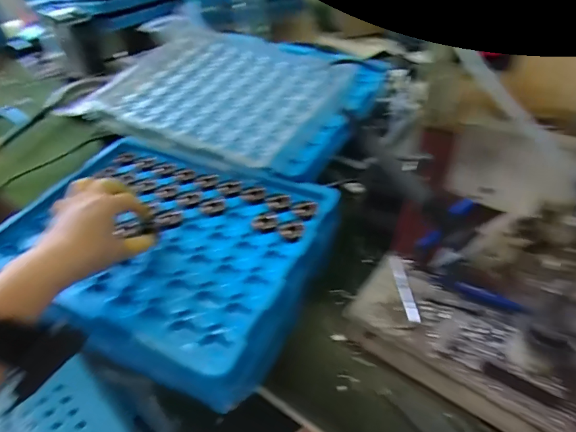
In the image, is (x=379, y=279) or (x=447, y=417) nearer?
(x=447, y=417)

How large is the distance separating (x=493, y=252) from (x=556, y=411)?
151 mm

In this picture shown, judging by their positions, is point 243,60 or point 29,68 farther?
point 29,68

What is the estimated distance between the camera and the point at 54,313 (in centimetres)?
35.8

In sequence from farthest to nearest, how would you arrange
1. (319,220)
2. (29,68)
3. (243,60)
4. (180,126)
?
(29,68), (243,60), (180,126), (319,220)

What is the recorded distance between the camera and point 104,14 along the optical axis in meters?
0.928

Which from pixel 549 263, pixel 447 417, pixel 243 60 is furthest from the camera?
pixel 243 60

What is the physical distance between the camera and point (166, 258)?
0.461m

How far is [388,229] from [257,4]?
0.625 metres

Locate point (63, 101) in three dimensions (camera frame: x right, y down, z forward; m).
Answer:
(-0.486, -0.249, 0.869)

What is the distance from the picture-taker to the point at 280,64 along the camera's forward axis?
680 mm

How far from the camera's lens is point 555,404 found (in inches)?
12.27

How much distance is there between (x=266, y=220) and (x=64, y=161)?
1.494 ft

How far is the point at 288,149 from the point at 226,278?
0.205 metres

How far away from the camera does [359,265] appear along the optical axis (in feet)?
1.740

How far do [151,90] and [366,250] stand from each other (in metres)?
0.458

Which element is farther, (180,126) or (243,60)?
(243,60)

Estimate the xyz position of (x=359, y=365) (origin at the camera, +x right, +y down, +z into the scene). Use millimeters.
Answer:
(74, 155, 415)

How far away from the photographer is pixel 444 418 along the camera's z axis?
365mm

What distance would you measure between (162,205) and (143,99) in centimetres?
24.1

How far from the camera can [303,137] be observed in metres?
0.558

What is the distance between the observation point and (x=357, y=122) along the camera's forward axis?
0.598 metres

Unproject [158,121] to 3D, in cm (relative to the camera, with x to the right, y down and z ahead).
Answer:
(-19.6, -14.3, 60.9)
